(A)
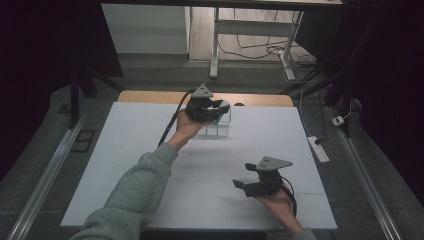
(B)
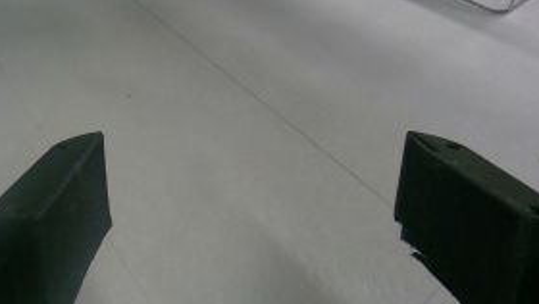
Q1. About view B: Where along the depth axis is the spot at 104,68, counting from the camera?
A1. 8.5 inches.

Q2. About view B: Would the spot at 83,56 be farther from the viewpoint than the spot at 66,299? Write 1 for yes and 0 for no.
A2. 1

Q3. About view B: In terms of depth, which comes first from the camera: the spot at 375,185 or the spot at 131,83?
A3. Closer: the spot at 375,185

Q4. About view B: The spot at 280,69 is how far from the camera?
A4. It's 8.4 inches away.

